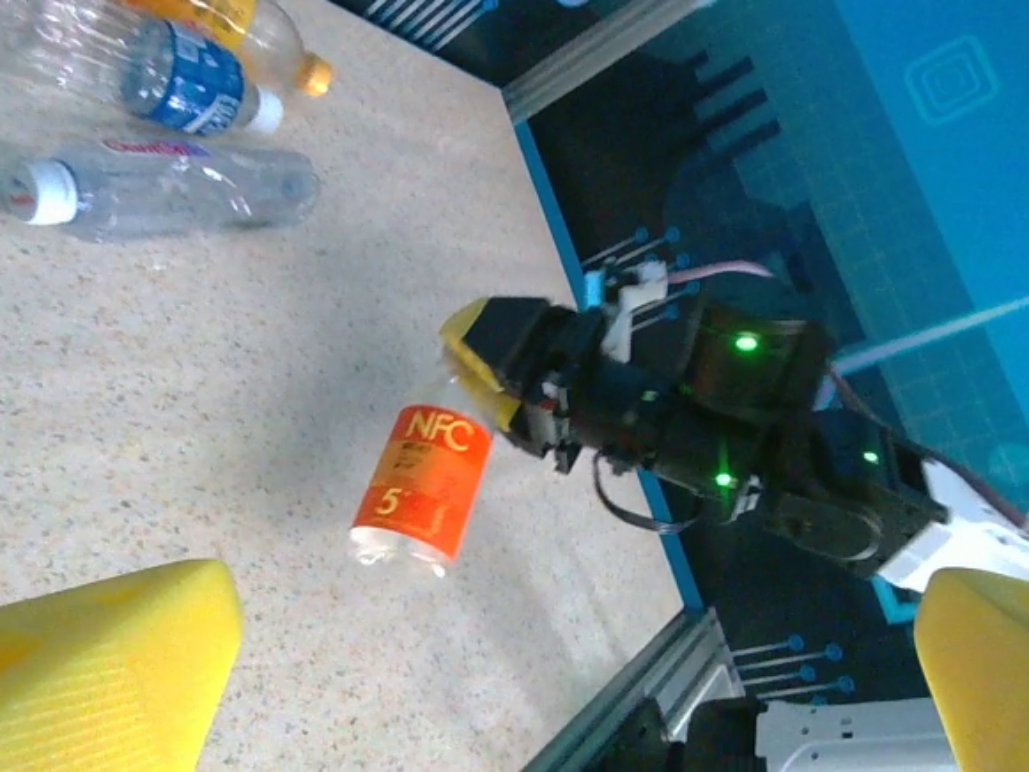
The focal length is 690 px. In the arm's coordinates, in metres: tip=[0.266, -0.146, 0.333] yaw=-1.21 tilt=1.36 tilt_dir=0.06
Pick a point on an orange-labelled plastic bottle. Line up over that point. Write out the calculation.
Orange-labelled plastic bottle: pixel (420, 480)
Going straight down, the gripper lands: left of the image
Offset right in the image: about 0.136 m
Offset up in the image: about 0.157 m
Image right, in the arm's axes = (cos(yaw), sin(yaw)) = (cos(-1.21), sin(-1.21)) = (0.353, -0.936)
Image up, in the arm's axes = (-sin(yaw), cos(yaw)) = (0.936, 0.353)
Move = offset right * image right + offset up * image up = 0.136 * (0.353, -0.936) + 0.157 * (0.936, 0.353) = (0.195, -0.072) m
Goal = tip + move = (0.266, -0.146) + (0.195, -0.072) = (0.461, -0.218) m
Length of the move = sqrt(0.195^2 + (-0.072)^2) = 0.208 m
Lined up to begin with (within 0.02 m)? 0.208 >= 0.02, so no
